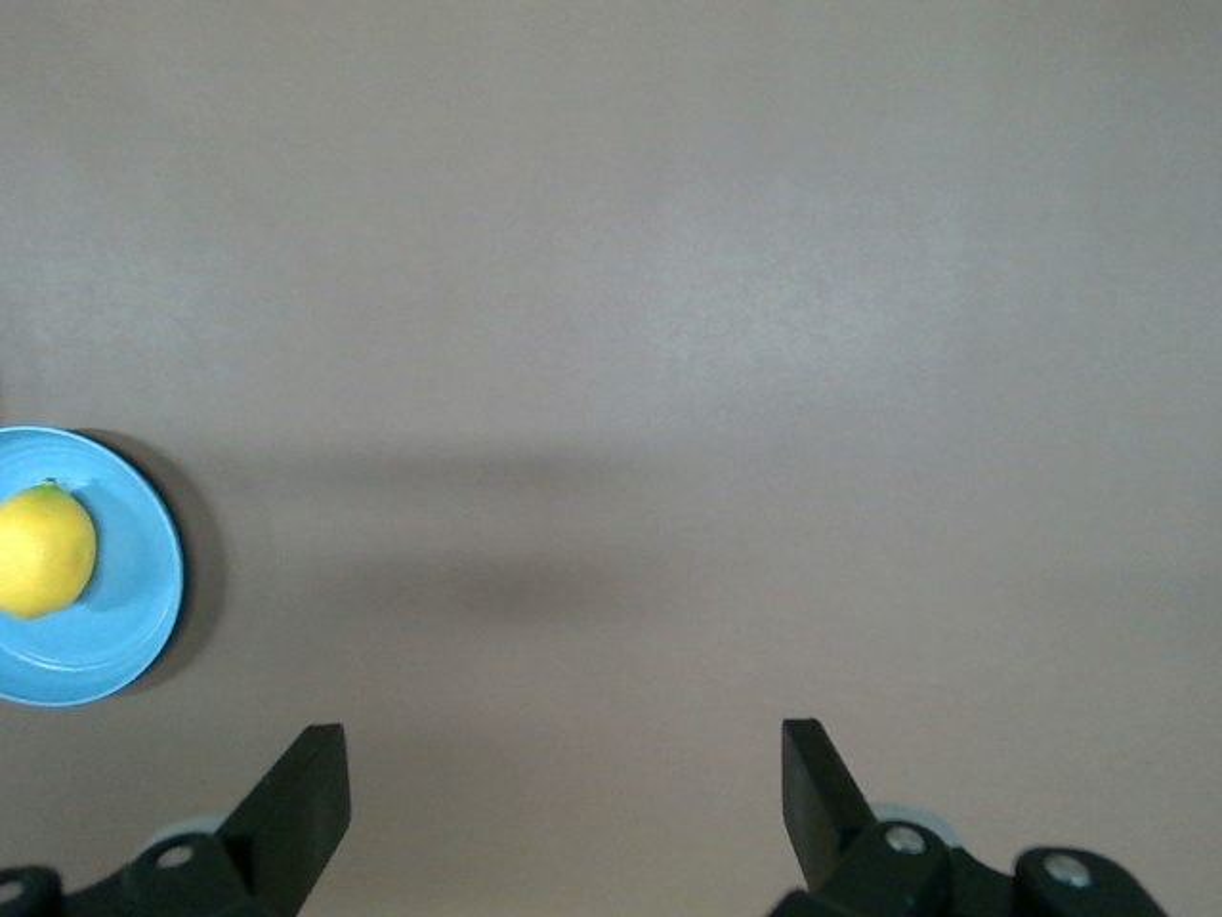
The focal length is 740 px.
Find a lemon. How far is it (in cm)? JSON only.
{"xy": [44, 549], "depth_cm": 47.4}
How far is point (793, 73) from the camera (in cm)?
47.6
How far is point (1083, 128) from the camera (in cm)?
47.2
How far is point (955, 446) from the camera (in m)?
0.50
